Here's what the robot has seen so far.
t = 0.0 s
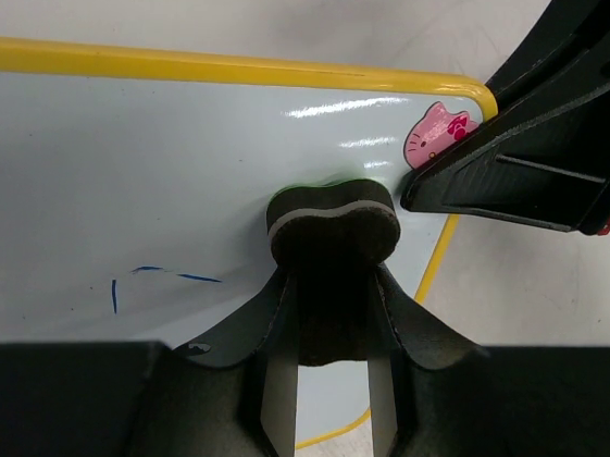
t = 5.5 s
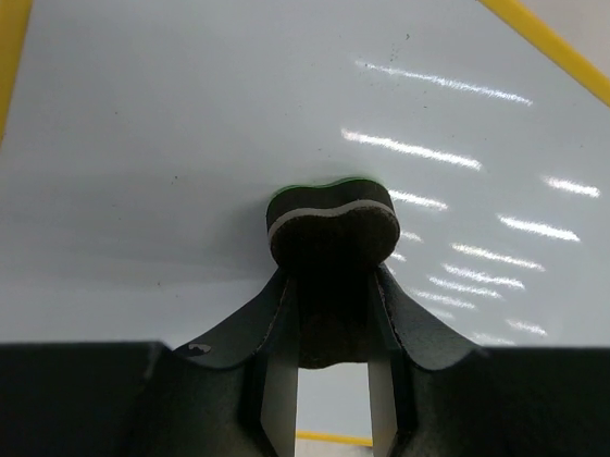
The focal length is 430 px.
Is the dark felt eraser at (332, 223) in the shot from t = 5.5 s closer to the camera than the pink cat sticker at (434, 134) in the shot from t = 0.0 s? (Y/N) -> Y.
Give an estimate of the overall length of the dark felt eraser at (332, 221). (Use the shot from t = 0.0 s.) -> 3.7 cm.
